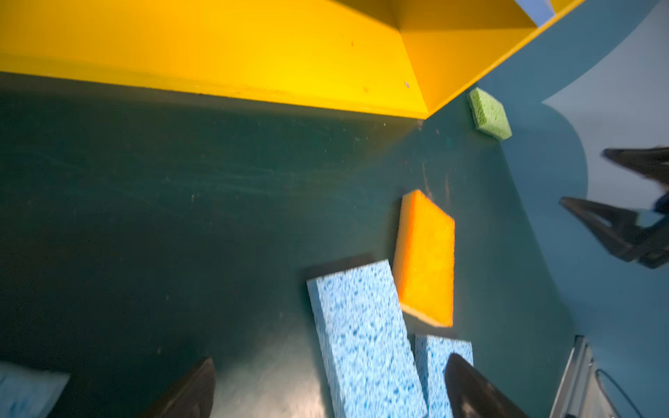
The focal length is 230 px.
For the spot at [138, 45] and the spot at [248, 61], which is farther from the camera?
The spot at [248, 61].
I want to know how far the spot at [103, 125] is from the camera.
12.9 centimetres.
Camera-wise, the spot at [303, 107] or the spot at [581, 172], which is closer?
The spot at [303, 107].
From the camera's point of view, which is nearer: the spot at [463, 97] or the spot at [328, 194]?
The spot at [328, 194].
